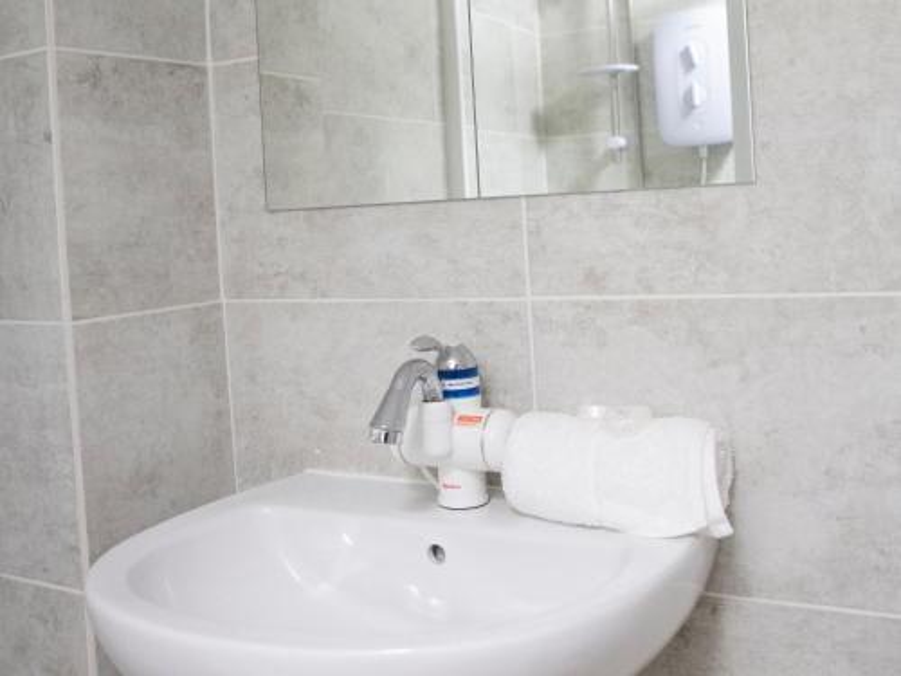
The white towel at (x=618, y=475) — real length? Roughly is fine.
About 0.2 m.
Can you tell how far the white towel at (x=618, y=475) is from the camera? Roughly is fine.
About 1.5 m.
